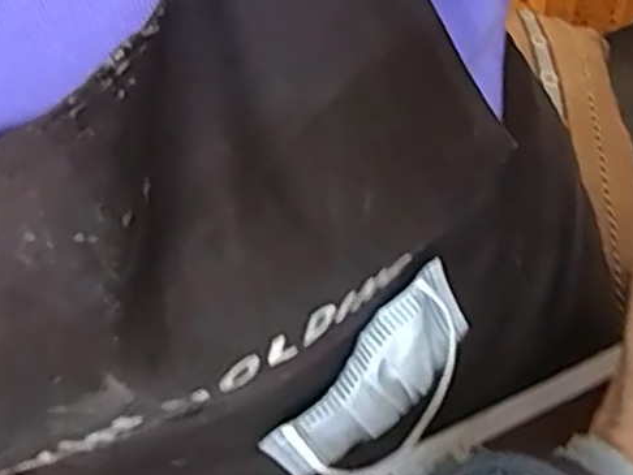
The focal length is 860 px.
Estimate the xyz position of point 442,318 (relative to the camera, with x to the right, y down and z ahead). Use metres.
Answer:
(0.048, 0.030, 0.324)

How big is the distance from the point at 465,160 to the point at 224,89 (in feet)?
0.290

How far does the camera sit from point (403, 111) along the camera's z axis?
0.203 metres

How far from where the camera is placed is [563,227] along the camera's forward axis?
1.330ft

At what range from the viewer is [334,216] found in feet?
0.675

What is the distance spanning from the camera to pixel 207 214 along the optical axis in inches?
7.22

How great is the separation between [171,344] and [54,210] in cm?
5.5

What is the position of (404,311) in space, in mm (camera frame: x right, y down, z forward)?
(33, 27, 315)

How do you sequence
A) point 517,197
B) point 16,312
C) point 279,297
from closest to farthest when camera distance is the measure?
1. point 16,312
2. point 279,297
3. point 517,197

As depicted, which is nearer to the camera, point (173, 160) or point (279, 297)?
point (173, 160)

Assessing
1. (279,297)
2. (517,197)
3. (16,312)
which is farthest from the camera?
(517,197)

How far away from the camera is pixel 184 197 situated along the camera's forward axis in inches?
7.01

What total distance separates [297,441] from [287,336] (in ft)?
0.296

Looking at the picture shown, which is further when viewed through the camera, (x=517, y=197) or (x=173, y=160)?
(x=517, y=197)

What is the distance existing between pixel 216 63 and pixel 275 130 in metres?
0.021

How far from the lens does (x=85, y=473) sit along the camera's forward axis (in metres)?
0.348

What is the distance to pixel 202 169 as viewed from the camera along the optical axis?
0.585 feet

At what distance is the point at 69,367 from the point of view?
0.180 m

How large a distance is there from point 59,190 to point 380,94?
0.080m

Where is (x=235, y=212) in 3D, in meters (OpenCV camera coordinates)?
(-0.017, -0.006, 0.187)

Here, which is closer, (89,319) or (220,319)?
(89,319)

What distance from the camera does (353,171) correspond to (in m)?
0.203

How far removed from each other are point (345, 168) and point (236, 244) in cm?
3.2
